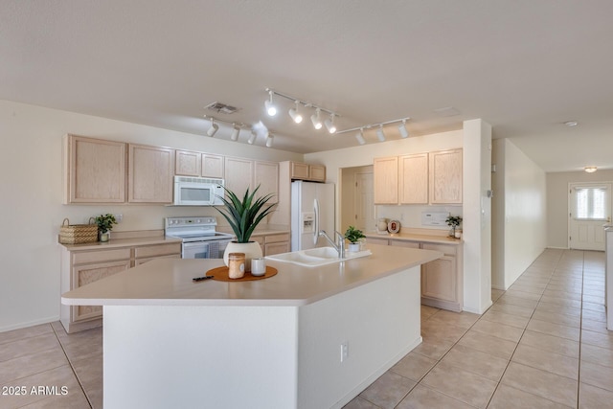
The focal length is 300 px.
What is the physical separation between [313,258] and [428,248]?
2049 millimetres

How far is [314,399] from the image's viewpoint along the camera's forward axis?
1.75m

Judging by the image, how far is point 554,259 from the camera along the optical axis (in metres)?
7.19

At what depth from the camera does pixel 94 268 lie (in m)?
3.13

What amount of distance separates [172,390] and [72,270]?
2.20 m

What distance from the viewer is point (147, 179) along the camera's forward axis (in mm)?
3760

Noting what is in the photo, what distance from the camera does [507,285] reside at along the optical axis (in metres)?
4.70

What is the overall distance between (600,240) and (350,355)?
32.8 feet

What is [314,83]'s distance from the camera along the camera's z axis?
99.5 inches

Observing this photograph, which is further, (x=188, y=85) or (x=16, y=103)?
(x=16, y=103)

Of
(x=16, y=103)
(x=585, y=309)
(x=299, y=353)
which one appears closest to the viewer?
(x=299, y=353)

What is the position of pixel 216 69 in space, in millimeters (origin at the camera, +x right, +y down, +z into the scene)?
(-684, -1032, 2287)

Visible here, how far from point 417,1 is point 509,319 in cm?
353

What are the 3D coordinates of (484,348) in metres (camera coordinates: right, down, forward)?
(1.64, 1.33, 2.77)

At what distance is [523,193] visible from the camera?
228 inches

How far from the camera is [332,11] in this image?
5.22 ft

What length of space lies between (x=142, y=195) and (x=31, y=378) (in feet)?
6.68

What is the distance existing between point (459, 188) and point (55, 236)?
190 inches

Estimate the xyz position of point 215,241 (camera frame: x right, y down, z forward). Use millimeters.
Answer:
(-1213, 495, 3971)

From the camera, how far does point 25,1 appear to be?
60.3 inches

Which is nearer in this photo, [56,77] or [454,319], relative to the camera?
[56,77]

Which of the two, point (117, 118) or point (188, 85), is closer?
point (188, 85)

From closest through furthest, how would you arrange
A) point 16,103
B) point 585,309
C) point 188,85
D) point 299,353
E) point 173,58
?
point 299,353 → point 173,58 → point 188,85 → point 16,103 → point 585,309
